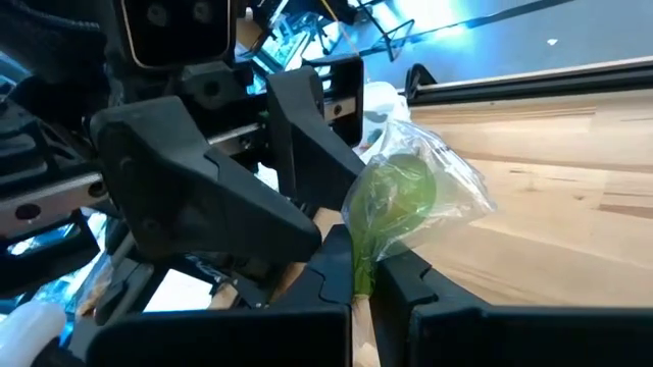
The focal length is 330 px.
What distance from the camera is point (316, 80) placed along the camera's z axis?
6.29 inches

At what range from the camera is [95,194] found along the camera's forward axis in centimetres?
12.1

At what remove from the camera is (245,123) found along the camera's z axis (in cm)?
16.1

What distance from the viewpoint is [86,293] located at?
1.066 m

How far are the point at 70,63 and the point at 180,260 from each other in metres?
0.838

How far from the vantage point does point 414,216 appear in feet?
0.287

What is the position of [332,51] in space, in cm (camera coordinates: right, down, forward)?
(-0.7, -135.1, 337.5)

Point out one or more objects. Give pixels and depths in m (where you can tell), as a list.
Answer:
- gathered clear wrapper (359, 262)
- round green candy (397, 199): 0.090 m

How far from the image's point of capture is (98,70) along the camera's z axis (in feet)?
0.584

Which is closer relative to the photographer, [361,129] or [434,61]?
[361,129]

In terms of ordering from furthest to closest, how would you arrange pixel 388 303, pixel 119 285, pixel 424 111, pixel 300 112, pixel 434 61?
pixel 434 61
pixel 119 285
pixel 424 111
pixel 300 112
pixel 388 303

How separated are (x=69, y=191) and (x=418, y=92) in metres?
0.537

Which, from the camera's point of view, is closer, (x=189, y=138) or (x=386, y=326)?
(x=386, y=326)

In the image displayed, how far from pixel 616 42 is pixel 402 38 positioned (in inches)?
58.53

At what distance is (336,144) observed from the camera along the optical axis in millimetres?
124

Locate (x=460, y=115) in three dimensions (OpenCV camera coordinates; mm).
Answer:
(189, -101, 491)

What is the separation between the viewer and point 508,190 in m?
0.381

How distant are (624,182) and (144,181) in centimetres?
38.7
